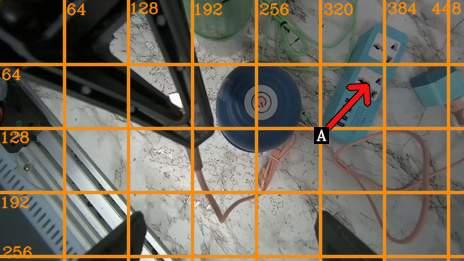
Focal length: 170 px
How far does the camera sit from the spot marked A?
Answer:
0.237 m
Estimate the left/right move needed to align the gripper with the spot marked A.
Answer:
right: 0.182 m
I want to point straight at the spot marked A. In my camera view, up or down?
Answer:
up
